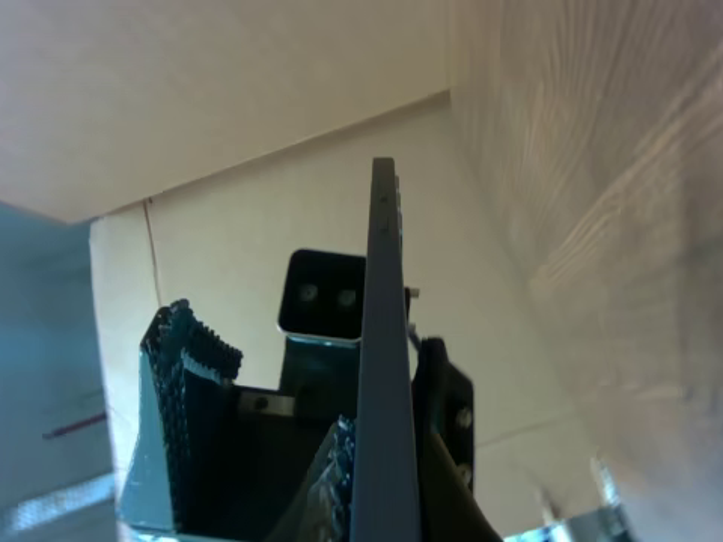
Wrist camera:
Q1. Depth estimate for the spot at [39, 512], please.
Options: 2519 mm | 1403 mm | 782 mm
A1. 2519 mm

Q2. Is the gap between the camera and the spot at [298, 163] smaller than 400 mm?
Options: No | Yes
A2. No

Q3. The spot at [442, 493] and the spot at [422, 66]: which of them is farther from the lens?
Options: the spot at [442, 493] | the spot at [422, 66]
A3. the spot at [422, 66]

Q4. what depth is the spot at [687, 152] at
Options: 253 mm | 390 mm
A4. 253 mm

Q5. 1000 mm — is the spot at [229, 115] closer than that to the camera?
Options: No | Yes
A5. Yes

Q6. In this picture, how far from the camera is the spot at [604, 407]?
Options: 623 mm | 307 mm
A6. 623 mm

